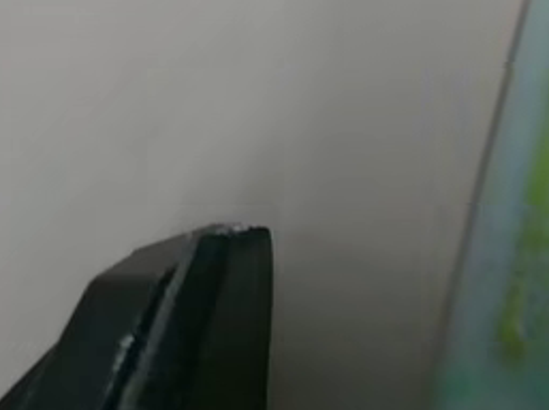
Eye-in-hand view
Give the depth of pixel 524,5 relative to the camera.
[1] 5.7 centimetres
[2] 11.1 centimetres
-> 2
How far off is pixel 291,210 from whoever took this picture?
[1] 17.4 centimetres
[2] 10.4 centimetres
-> 2
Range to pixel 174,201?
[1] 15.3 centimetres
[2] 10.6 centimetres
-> 2
